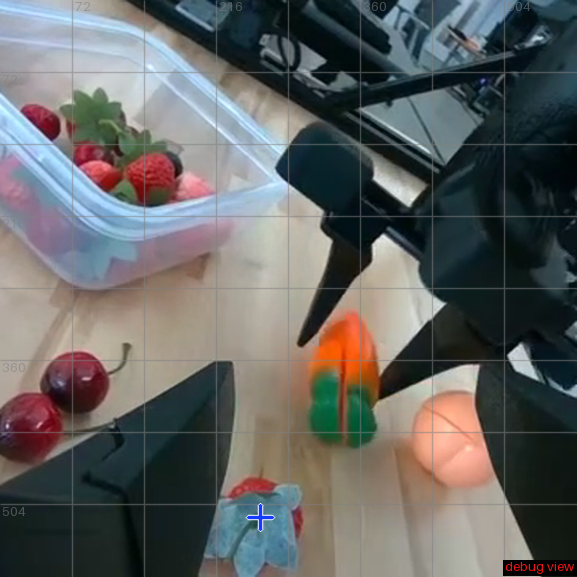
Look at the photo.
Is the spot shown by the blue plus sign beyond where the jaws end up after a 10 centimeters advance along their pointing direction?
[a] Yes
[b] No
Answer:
[b] No
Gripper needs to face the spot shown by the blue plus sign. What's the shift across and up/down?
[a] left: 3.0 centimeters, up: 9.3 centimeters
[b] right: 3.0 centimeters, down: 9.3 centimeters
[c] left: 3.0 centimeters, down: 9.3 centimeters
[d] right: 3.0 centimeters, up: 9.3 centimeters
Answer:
[c] left: 3.0 centimeters, down: 9.3 centimeters
